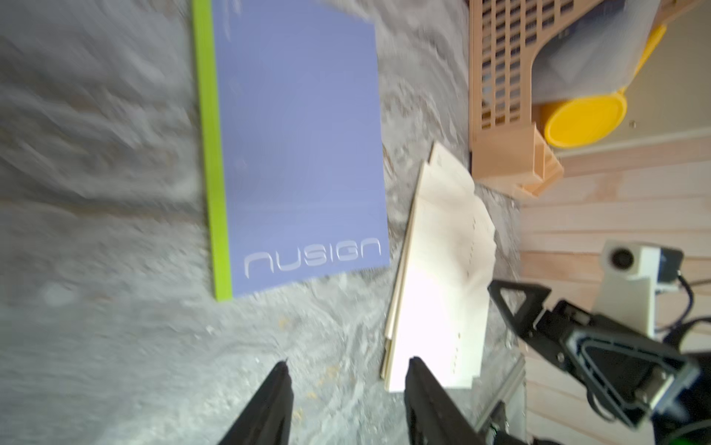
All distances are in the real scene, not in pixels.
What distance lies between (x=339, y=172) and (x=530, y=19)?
1.321 feet

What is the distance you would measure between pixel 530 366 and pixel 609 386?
0.644m

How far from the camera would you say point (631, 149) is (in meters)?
0.557

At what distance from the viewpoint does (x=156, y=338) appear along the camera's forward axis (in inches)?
5.44

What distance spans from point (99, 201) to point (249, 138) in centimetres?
8.6

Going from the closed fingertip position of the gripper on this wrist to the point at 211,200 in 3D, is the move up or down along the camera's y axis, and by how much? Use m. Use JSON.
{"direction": "up", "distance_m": 0.067}

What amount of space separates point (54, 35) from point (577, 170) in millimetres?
873

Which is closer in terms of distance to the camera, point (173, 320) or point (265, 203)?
point (173, 320)

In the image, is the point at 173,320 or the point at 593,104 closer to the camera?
the point at 173,320

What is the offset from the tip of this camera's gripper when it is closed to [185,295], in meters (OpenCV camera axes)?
(-0.097, -0.013, 0.052)

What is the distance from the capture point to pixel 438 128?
0.360 metres

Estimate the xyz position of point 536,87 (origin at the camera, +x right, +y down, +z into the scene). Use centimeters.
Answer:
(30.0, -20.9, 39.6)

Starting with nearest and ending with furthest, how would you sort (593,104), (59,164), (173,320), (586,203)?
(59,164) < (173,320) < (593,104) < (586,203)

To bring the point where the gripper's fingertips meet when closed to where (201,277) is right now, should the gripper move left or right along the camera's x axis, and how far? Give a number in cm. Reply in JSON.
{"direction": "left", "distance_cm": 9.1}

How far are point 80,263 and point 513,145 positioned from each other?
485 millimetres

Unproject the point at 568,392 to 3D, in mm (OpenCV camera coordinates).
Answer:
(570, 399, 640)

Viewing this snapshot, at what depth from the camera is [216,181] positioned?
0.158 meters

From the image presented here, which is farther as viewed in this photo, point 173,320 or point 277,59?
point 277,59

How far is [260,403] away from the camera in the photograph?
71 mm

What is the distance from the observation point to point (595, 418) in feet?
1.989

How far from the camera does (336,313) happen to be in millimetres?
228

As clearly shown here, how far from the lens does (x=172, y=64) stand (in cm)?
14.3

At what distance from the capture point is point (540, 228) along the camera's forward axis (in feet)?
2.215

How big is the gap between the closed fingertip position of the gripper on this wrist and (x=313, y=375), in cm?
13.6

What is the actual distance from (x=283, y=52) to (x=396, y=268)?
0.737 feet

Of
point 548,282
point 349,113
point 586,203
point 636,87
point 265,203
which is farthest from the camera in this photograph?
point 548,282

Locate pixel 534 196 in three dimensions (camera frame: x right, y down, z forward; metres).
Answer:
(0.439, -0.068, 0.588)
